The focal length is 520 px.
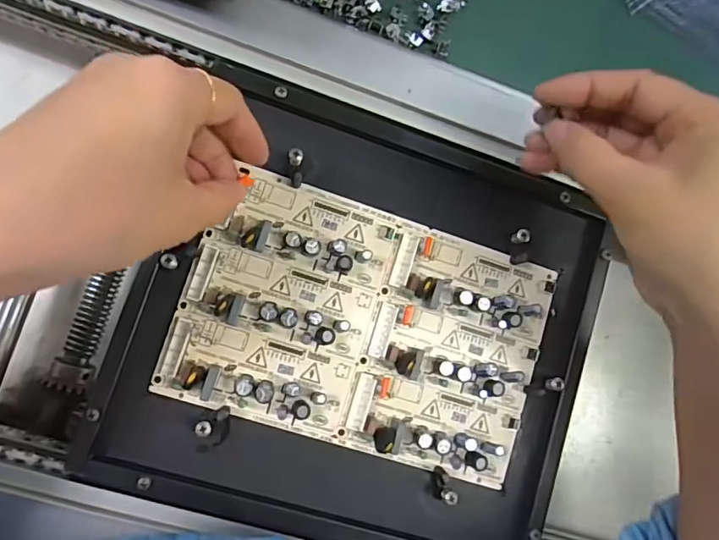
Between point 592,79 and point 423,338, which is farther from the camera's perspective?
point 423,338

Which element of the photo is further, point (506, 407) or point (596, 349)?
point (596, 349)

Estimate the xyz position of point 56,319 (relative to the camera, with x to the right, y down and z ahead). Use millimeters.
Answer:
(-220, 36, 378)

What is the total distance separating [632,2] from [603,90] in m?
0.148

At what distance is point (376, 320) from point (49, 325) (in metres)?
0.244

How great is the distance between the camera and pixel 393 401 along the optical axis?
0.996 feet

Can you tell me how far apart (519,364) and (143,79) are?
0.250 meters

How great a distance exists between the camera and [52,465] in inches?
10.92

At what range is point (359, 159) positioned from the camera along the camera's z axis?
31.2cm

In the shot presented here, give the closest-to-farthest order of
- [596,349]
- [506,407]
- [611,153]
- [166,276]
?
[611,153], [166,276], [506,407], [596,349]

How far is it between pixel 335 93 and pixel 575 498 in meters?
0.382

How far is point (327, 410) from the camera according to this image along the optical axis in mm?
298

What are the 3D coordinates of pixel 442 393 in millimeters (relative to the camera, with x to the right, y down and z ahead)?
(49, 73, 309)

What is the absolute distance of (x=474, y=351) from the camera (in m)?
0.315

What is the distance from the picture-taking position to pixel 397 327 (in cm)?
30.7

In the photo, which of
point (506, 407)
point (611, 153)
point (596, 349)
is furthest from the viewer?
point (596, 349)

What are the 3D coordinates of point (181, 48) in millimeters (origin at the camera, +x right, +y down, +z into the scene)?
(-103, -128, 302)

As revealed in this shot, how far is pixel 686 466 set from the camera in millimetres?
263

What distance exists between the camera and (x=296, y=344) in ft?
0.976

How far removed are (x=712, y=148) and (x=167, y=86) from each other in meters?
0.216

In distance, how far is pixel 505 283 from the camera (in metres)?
0.319

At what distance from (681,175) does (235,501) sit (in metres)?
0.268

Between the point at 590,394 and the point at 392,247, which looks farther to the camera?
the point at 590,394
